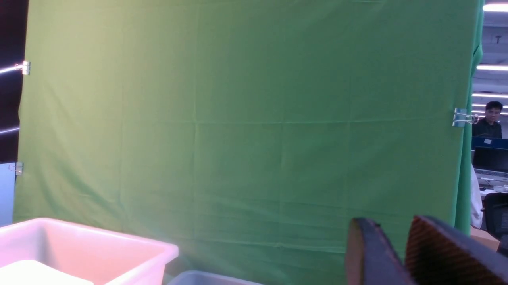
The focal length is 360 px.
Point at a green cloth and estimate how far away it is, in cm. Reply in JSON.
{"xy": [246, 119], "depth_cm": 71.6}
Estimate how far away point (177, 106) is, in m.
0.76
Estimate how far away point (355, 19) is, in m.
0.64
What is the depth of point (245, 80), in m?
0.71
